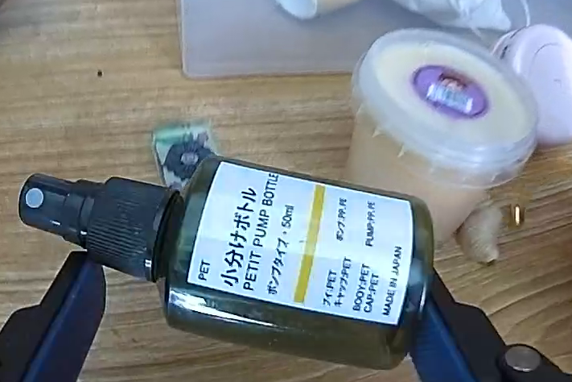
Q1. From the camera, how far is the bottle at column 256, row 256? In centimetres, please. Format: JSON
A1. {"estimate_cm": 9.0}

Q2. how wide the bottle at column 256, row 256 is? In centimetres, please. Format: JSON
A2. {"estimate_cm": 3.7}

